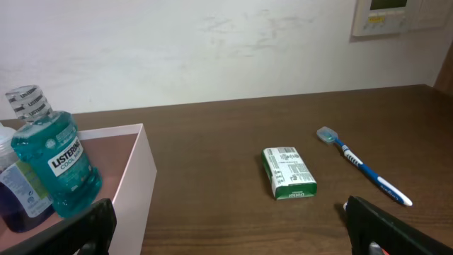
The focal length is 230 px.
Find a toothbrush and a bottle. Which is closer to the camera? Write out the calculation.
Toothbrush: at (328, 135), depth ≈ 41.8 cm
Bottle: at (46, 144), depth ≈ 26.2 cm
Comparison: 26.2 < 41.8
Closer to the camera: bottle
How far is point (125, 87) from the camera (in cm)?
60.3
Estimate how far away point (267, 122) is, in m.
0.505
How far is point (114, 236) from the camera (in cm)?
19.7
